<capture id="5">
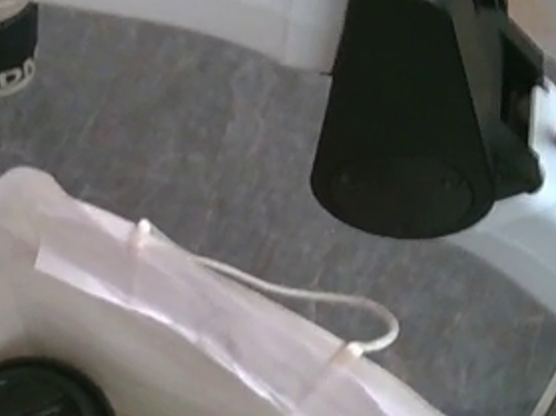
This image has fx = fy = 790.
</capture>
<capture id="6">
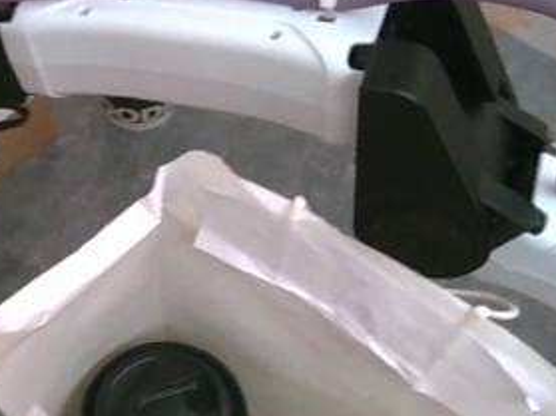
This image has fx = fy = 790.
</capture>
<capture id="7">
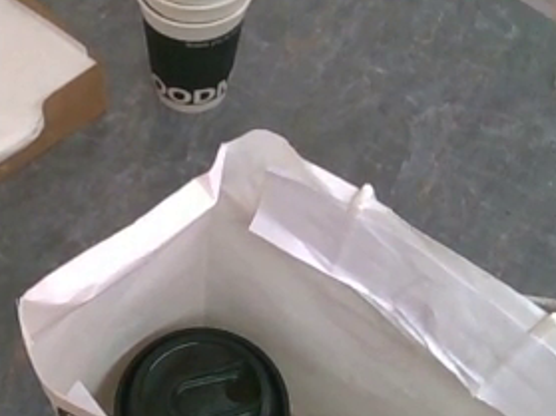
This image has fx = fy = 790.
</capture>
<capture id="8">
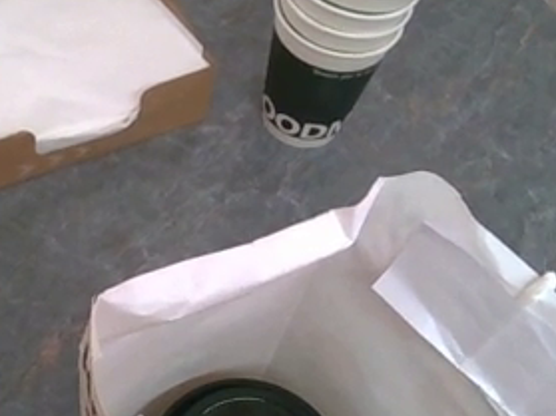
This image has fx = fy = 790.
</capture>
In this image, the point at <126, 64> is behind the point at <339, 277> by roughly 26.3 centimetres.
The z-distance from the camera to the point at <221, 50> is 65.9 centimetres.
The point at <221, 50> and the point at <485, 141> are 22.4 centimetres apart.
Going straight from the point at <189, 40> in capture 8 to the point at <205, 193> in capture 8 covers 11.4 centimetres.
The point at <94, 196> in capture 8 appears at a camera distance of 54.4 centimetres.
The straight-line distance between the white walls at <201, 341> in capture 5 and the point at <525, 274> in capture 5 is 14.7 centimetres.
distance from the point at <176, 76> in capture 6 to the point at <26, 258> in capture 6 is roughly 28.0 centimetres
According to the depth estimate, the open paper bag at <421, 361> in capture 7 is 33.6 centimetres from the camera.
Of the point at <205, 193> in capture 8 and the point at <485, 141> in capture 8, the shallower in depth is the point at <205, 193> in capture 8.
